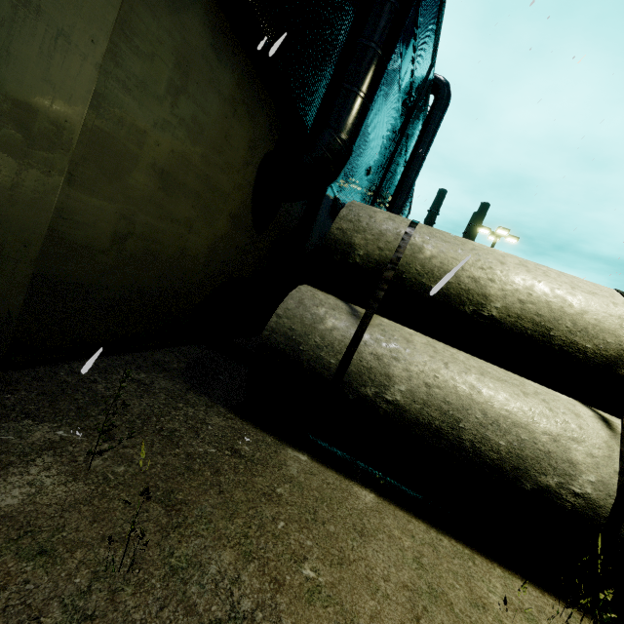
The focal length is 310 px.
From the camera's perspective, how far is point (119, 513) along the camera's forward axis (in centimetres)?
224

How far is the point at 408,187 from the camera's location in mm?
18641

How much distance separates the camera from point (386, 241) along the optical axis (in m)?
4.84

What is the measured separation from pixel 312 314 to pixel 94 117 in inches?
127

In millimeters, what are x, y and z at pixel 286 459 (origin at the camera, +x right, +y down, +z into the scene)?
(-307, 1757, 3711)

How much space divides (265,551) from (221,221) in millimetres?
5149

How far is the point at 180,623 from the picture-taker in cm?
176

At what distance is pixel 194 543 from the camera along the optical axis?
2250 millimetres

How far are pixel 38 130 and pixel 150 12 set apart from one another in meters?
1.85

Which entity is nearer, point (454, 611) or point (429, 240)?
point (454, 611)

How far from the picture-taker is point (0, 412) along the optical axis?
2.66 metres

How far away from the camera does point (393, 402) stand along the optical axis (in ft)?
12.3

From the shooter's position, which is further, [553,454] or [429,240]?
[429,240]

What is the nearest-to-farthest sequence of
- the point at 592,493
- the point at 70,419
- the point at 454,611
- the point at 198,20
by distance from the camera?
the point at 454,611
the point at 70,419
the point at 592,493
the point at 198,20

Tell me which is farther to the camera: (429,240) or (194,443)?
(429,240)

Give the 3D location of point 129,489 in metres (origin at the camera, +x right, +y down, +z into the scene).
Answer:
(-1.44, 1.40, 2.45)

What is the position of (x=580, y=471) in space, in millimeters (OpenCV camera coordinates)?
(2852, 1692, 3312)

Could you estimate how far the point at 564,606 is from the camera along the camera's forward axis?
3.22 metres

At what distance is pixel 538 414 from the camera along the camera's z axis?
3619 millimetres

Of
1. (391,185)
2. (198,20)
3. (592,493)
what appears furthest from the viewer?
(391,185)

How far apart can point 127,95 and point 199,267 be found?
9.40ft

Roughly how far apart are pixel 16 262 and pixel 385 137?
15.0 metres

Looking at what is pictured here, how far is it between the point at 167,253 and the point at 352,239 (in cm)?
294
